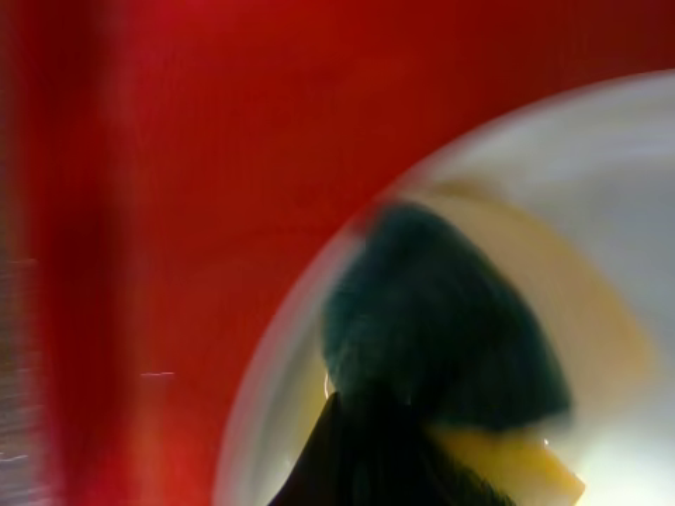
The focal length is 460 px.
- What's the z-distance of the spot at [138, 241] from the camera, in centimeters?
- Approximately 11.8 cm.
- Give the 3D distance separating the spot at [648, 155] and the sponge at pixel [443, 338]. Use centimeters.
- Approximately 6.1 cm.
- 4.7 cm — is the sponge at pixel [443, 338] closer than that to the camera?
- No.
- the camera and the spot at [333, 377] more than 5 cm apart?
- Yes.
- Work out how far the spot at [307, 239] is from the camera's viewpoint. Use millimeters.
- Approximately 108 mm.
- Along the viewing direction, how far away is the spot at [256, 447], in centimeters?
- Approximately 11.5 cm.
